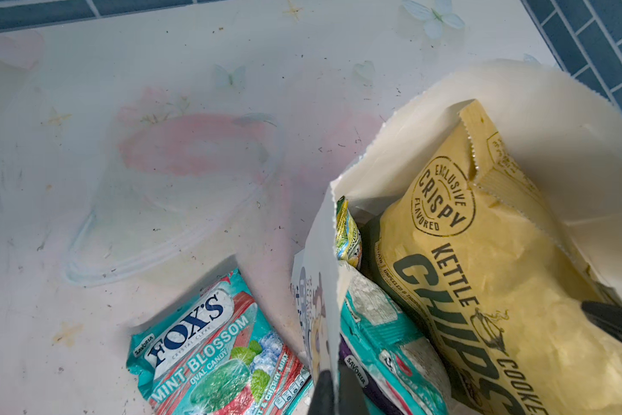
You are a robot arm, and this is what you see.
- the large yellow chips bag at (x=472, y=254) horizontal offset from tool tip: 7.6 centimeters to the right
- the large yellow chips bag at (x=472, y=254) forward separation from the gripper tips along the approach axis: 6.8 centimeters
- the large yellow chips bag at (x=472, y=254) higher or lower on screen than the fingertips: higher
